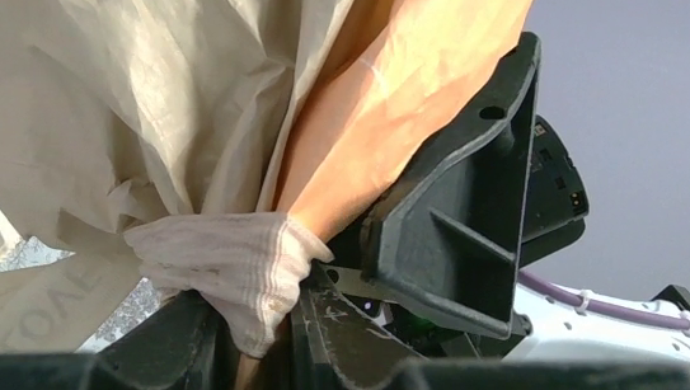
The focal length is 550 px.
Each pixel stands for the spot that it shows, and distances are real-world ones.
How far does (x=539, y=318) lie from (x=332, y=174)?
10.94 inches

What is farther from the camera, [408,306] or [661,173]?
[661,173]

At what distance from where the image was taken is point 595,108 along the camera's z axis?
0.70m

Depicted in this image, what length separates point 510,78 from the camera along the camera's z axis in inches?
7.13

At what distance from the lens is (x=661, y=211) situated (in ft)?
2.38

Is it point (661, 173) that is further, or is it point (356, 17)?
point (661, 173)

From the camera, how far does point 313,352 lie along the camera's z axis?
0.253 feet

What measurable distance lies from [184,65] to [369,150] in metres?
0.04

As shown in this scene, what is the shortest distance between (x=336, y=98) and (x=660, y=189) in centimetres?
72.3

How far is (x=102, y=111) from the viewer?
10.4 cm

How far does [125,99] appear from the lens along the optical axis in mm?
97

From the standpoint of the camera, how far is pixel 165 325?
8.7 centimetres

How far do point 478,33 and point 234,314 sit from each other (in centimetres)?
7.2

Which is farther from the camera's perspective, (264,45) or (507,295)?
(507,295)

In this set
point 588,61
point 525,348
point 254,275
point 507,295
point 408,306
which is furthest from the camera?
point 588,61

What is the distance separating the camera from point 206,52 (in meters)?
0.11

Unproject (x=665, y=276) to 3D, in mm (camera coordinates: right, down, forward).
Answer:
(404, 104, 750)

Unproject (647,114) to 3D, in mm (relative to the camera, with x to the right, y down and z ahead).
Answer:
(354, -95, 694)

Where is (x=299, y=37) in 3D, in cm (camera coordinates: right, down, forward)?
(-0.9, -3.2, 10.9)

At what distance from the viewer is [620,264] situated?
2.468ft

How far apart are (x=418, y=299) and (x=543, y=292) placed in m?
0.26

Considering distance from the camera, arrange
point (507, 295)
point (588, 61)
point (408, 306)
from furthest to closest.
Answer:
1. point (588, 61)
2. point (507, 295)
3. point (408, 306)

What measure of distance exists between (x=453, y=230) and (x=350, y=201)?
46mm
